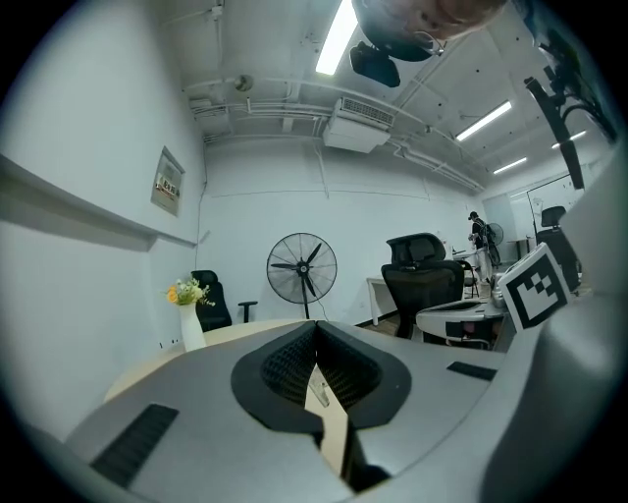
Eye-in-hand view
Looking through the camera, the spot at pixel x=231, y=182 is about 1.924 m away.
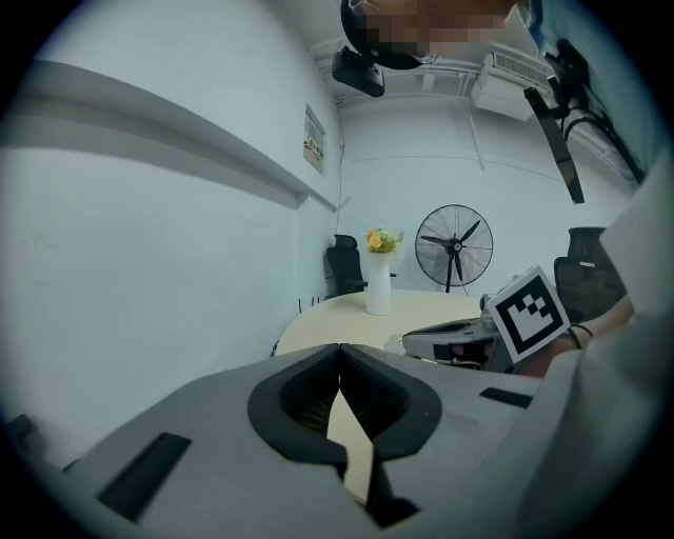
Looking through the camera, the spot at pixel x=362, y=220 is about 1.945 m away.
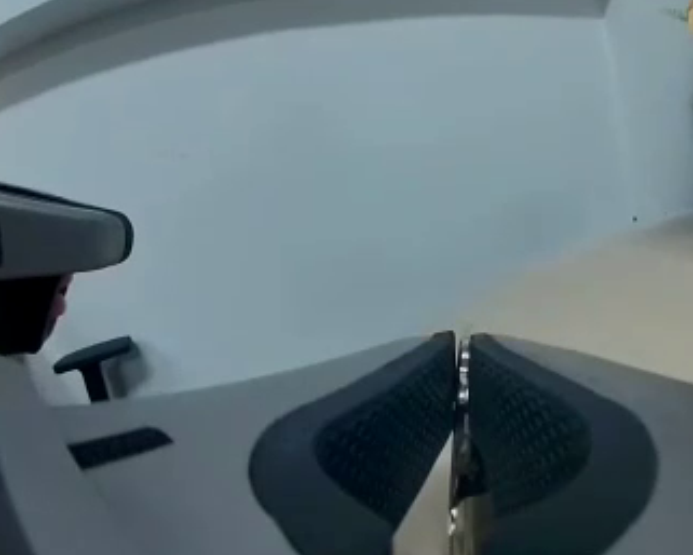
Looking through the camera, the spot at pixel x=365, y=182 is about 0.841 m away.
